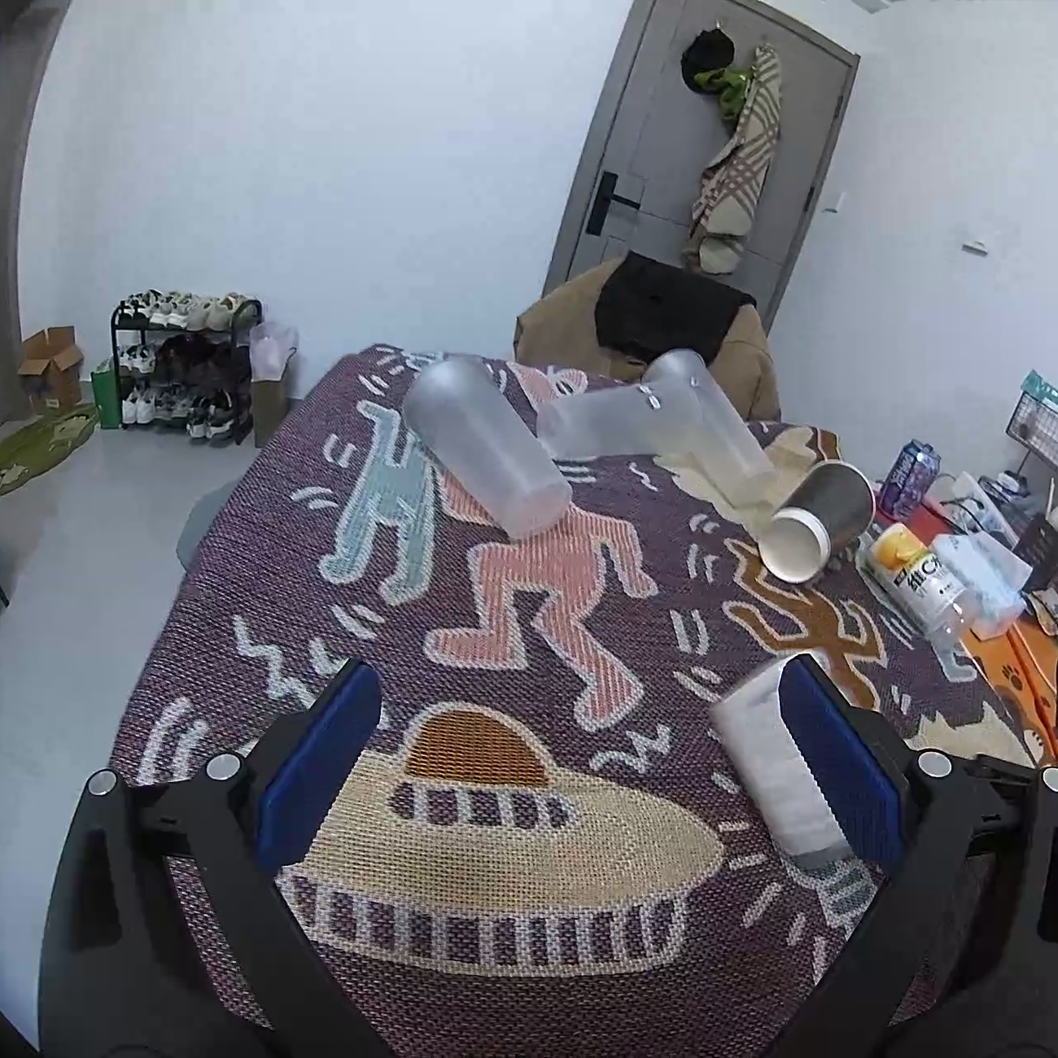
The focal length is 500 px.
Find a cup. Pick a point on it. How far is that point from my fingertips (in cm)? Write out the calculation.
Where the fingertips would meet: pixel (576, 652), depth ≈ 13.1 cm
Cup: pixel (453, 405), depth ≈ 37.1 cm
Forward = object depth - fingertip depth = 37.1 - 13.1 = 24.0 cm
Right of the fingertips ≈ -9.5 cm
Down from the fingertips ≈ -12.4 cm
Straight-line distance = √(forward² + right² + down²) = √(24.0² + (-9.5)² + (-12.4)²) = 28.6 cm
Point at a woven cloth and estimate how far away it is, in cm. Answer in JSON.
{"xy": [544, 861], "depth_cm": 18.2}
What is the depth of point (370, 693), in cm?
10.4
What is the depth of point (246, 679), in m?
0.200
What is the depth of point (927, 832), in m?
0.049
